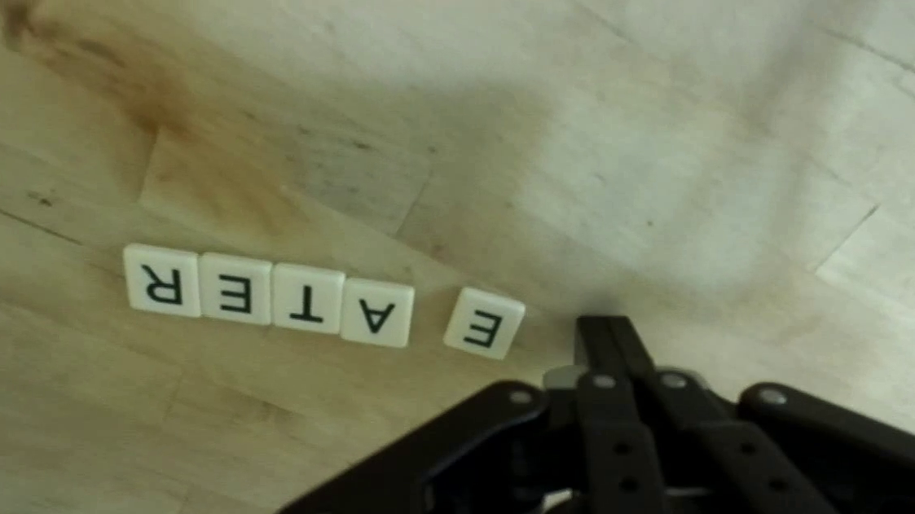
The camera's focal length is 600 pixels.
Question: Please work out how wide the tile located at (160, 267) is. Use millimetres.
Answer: 19 millimetres

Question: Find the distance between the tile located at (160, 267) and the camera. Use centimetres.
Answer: 15.6 centimetres

